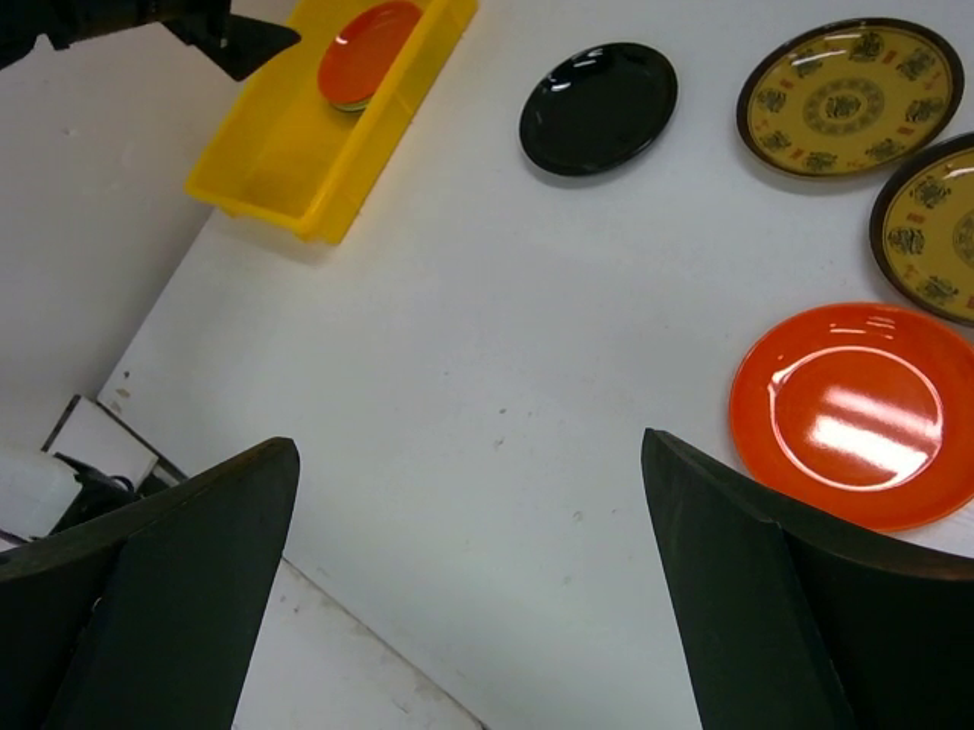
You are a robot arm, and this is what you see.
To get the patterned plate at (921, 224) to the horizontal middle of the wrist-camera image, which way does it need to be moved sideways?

left

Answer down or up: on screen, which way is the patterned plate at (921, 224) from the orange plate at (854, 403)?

up

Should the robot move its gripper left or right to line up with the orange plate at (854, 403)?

right

